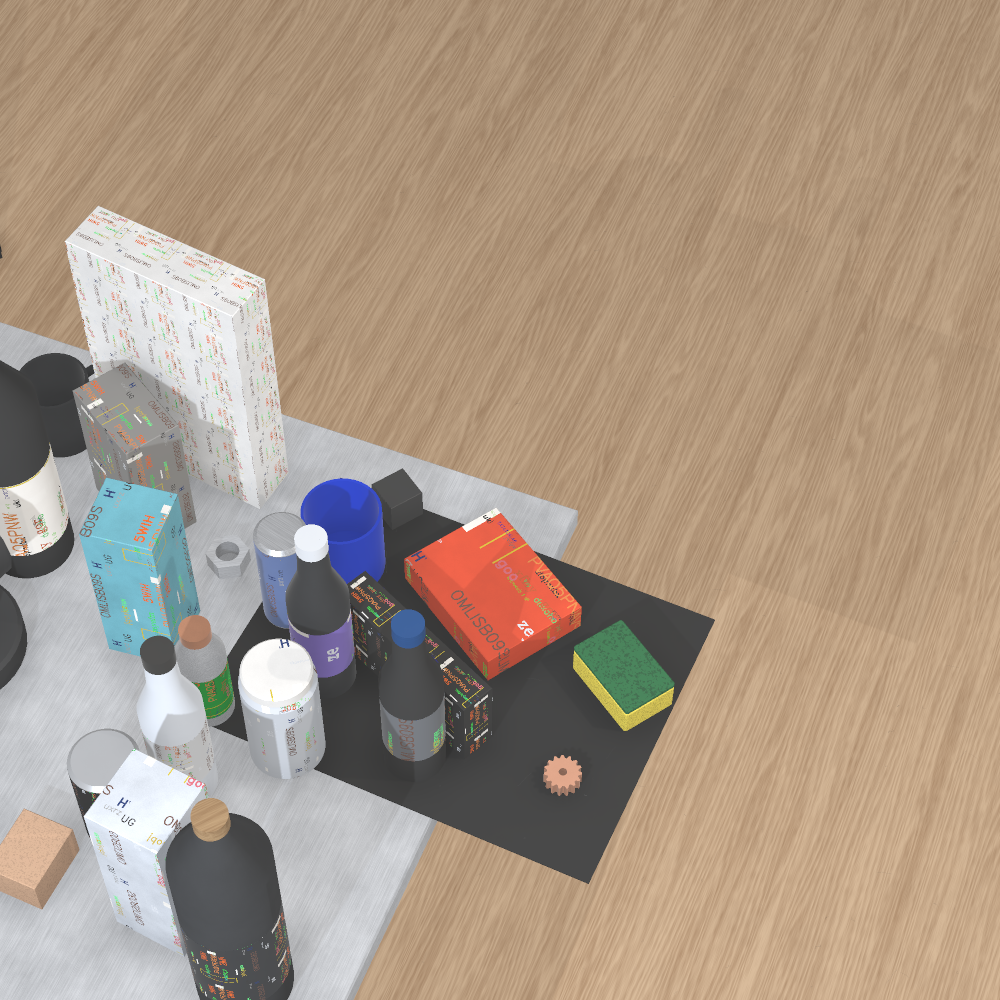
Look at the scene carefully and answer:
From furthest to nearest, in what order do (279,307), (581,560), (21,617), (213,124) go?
(213,124)
(279,307)
(581,560)
(21,617)

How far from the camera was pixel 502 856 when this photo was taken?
2.729 m

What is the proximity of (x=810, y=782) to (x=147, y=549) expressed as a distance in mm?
1146

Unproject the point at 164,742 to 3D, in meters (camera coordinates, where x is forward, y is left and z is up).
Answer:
(1.938, 0.303, -0.219)

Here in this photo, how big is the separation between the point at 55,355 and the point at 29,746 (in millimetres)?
432

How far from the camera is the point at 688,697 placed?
2.870 metres

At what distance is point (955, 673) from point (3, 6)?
1981 mm

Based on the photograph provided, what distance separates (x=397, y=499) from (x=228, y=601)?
201 mm

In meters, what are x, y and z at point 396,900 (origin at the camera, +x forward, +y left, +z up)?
(1.994, 0.096, -0.372)

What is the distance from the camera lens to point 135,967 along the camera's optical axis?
6.366ft

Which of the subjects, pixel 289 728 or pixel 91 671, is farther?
pixel 91 671

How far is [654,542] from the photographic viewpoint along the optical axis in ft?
9.909

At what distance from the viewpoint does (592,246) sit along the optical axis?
3.355 m

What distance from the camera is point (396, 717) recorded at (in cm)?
196.2

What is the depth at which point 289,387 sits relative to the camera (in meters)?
3.183

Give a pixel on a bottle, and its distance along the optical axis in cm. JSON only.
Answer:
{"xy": [321, 613], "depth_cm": 199.1}

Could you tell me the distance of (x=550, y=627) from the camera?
83.50 inches

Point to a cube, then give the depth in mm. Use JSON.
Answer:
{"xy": [399, 498], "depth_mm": 2205}

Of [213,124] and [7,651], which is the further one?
[213,124]
